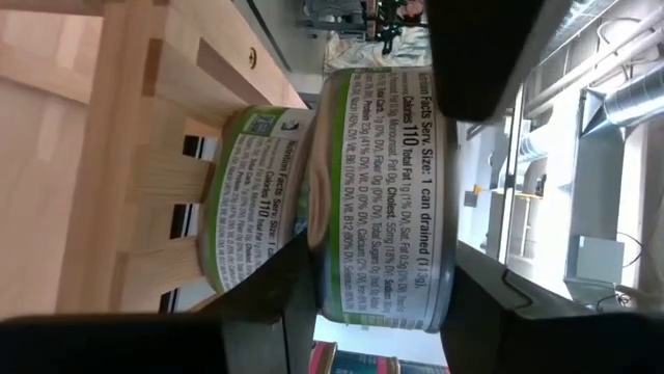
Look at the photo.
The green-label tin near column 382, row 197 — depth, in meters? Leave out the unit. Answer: 0.079
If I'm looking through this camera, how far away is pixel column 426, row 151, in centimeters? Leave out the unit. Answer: 7.8
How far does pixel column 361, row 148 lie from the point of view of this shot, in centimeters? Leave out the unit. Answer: 8.1
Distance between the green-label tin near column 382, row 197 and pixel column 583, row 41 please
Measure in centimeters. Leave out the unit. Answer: 422.0
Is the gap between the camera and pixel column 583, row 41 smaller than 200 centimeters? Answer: no
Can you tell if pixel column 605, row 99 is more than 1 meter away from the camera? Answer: yes
